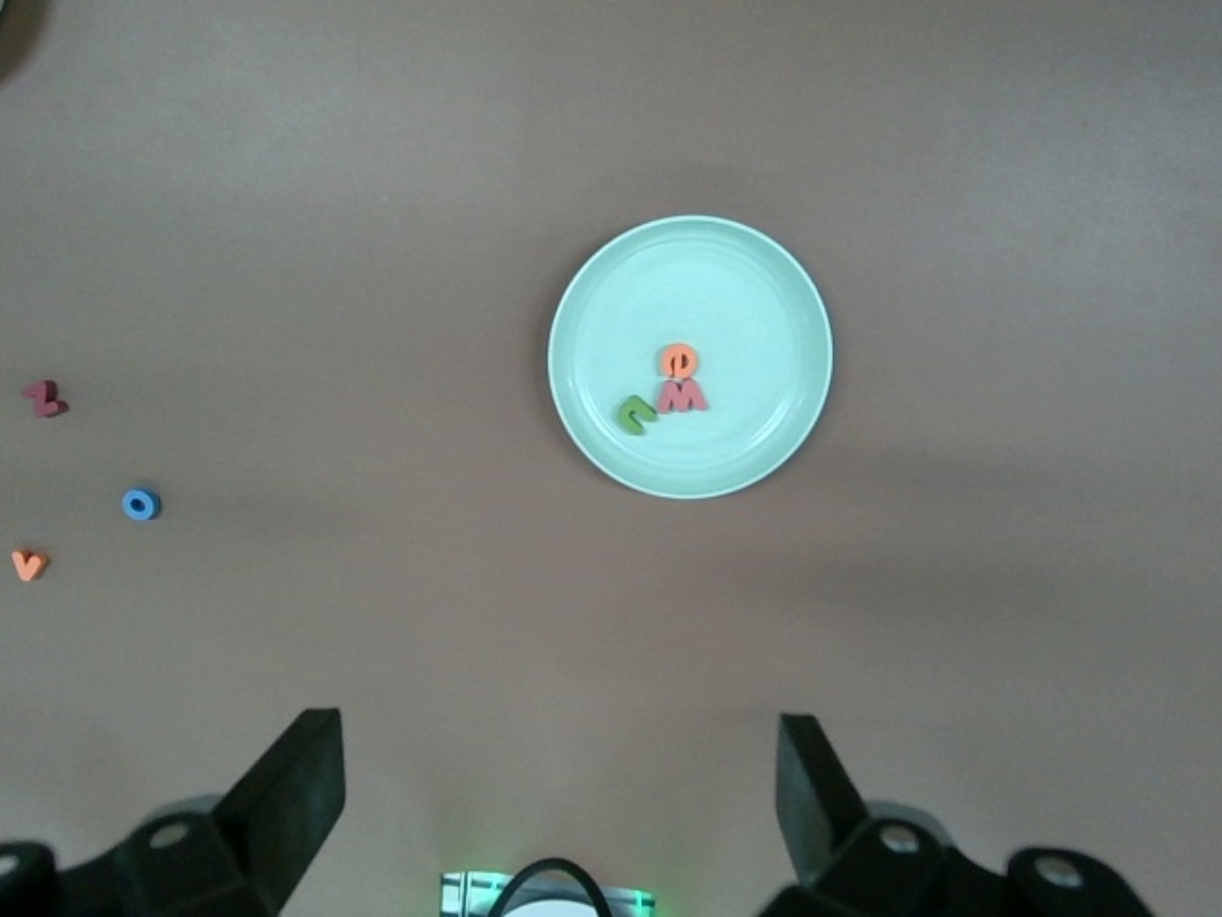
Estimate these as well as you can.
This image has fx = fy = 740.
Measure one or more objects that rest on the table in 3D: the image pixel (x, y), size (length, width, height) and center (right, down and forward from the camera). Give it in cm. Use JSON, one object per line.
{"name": "turquoise plate", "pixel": [757, 323], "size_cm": [19.4, 19.4, 2.1], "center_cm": [5.6, -7.0, 53.3]}

